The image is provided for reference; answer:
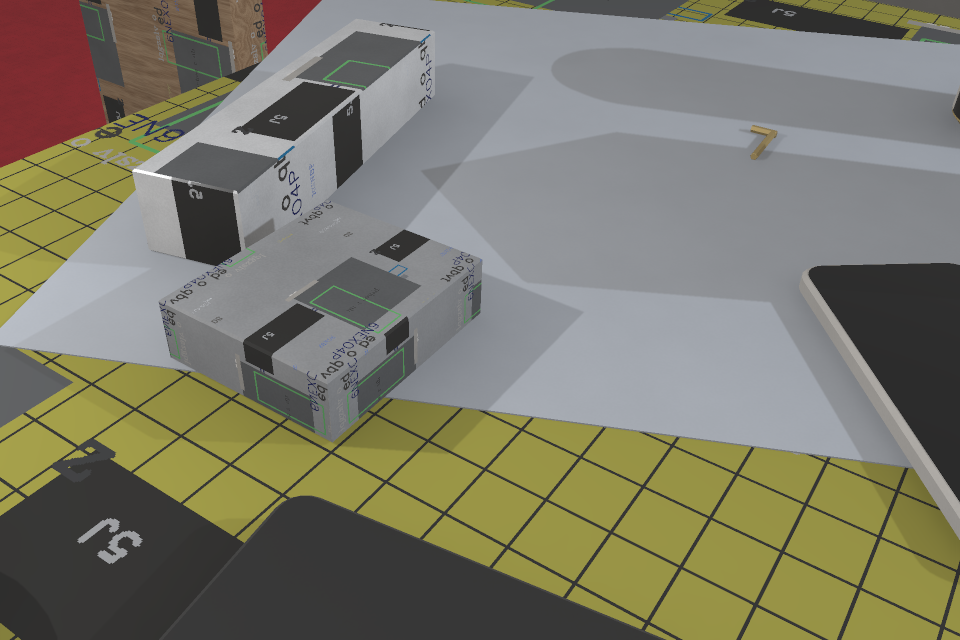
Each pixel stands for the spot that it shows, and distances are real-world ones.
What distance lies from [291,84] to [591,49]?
0.22 metres

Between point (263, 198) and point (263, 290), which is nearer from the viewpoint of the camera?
point (263, 290)

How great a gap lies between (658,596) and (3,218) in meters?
0.31

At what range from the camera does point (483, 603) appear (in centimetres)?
22.4

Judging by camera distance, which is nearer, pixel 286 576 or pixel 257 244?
pixel 286 576

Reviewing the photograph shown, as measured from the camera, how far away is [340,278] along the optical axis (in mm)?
311

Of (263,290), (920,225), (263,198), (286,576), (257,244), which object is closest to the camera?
(286,576)

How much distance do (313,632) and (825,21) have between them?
56.6 cm

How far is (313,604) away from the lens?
0.22 m

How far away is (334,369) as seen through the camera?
0.27m

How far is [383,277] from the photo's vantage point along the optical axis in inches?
12.28

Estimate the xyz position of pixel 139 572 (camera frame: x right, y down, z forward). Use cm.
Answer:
(-9.0, 6.7, 24.2)

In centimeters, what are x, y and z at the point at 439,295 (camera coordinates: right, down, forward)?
(-1.4, -0.8, 30.7)

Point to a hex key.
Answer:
(766, 140)

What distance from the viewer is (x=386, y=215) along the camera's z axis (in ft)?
1.30

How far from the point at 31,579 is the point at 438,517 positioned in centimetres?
10.8

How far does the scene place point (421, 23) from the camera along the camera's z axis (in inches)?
23.39

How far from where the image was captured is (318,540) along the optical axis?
0.780ft
